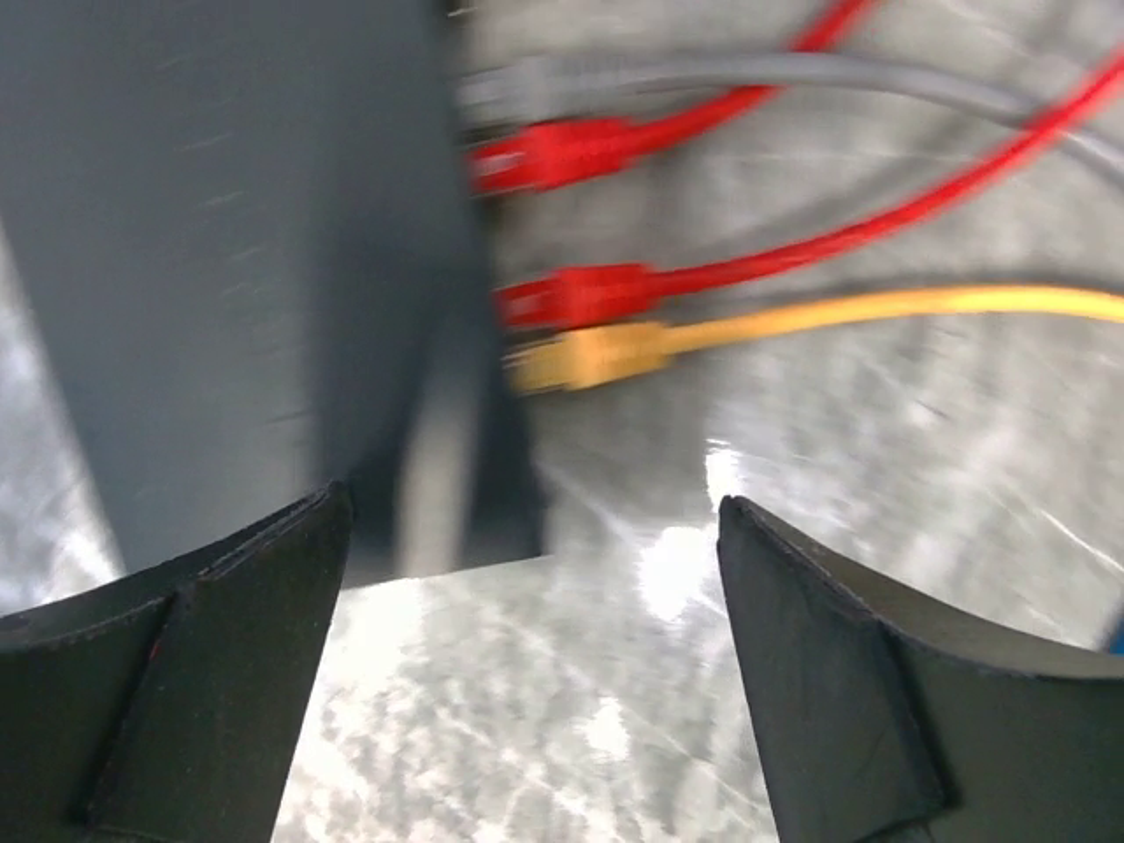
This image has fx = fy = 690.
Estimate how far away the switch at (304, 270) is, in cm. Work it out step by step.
Actual size: about 9.6 cm
Edge pixels: (36, 324), (481, 235)
Apparent size = sqrt((481 - 36)^2 + (324 - 235)^2) = 454 px
Distance = focal length * actual size / apparent size = 690 * 9.6 / 454 = 14.6 cm
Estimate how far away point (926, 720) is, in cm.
6.5
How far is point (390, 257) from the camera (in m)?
0.142
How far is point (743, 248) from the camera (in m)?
0.165
